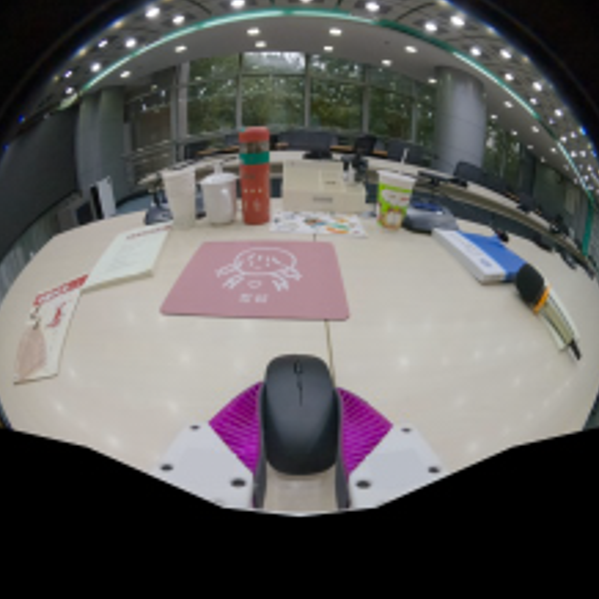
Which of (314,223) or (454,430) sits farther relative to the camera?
(314,223)

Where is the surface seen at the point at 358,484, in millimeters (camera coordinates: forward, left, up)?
(63, -21, -65)

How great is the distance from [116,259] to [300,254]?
392 millimetres

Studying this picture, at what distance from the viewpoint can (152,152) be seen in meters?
3.744

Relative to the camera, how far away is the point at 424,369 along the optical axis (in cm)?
23.5

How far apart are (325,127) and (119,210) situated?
4.405 meters

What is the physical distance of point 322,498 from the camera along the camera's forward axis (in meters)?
0.138

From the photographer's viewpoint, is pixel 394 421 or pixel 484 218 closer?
pixel 394 421

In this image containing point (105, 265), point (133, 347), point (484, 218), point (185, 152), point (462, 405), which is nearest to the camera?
point (462, 405)

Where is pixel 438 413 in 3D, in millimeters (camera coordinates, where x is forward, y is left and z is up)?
(192, -140, -115)

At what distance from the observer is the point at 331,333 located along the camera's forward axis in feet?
0.911

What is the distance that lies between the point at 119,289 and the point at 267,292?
27.2cm

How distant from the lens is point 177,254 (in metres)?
0.422

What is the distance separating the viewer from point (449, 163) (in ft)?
9.467

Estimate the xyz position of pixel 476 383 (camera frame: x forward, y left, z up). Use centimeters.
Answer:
(21.3, -21.0, -10.0)

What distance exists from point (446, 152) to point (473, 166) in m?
0.678

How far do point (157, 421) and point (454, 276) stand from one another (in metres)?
0.509

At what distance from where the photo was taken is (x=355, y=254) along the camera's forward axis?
1.402ft

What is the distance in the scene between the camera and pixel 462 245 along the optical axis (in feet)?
1.464

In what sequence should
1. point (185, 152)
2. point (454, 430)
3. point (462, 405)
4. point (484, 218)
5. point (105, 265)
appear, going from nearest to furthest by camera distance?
1. point (454, 430)
2. point (462, 405)
3. point (105, 265)
4. point (484, 218)
5. point (185, 152)

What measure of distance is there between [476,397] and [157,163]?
588.3 centimetres

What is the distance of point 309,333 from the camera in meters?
0.277

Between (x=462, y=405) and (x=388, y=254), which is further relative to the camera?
(x=388, y=254)
